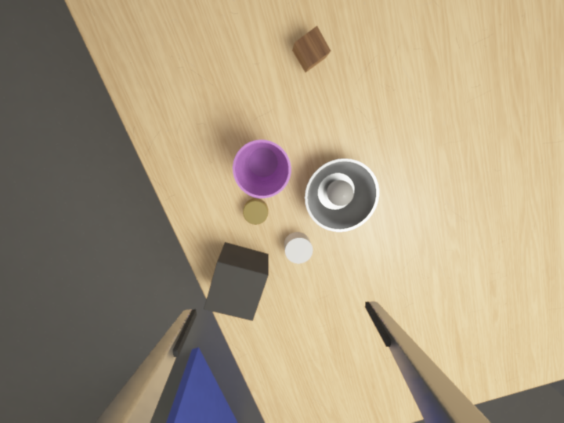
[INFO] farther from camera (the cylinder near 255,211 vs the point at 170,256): point at 170,256
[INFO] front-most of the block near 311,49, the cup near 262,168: block
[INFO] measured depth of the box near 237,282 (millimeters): 412
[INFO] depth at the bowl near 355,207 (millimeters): 456
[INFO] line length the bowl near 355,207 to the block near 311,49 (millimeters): 248
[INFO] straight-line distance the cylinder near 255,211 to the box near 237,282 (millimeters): 116
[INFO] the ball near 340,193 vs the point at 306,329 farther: point at 306,329
